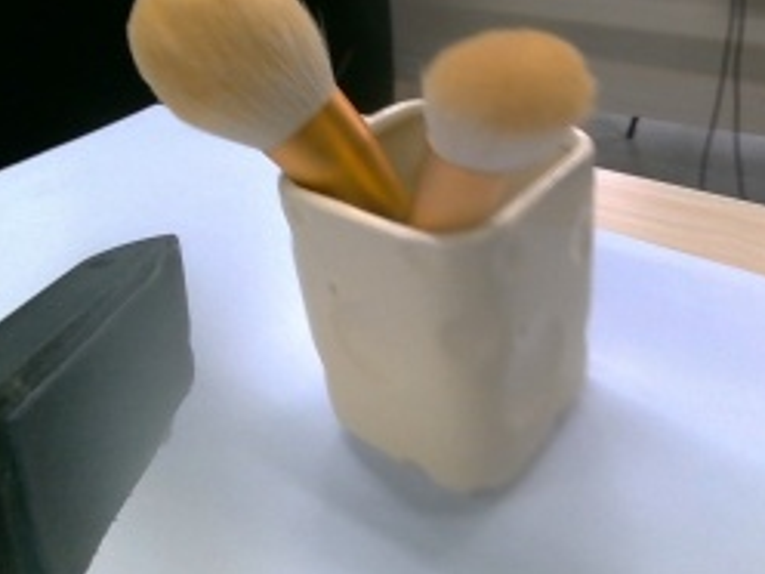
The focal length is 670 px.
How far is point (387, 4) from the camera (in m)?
1.348
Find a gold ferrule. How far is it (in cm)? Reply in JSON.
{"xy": [331, 158], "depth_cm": 19.8}
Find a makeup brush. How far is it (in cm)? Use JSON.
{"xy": [226, 41], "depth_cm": 17.0}
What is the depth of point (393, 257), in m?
0.180
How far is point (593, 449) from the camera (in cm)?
24.1
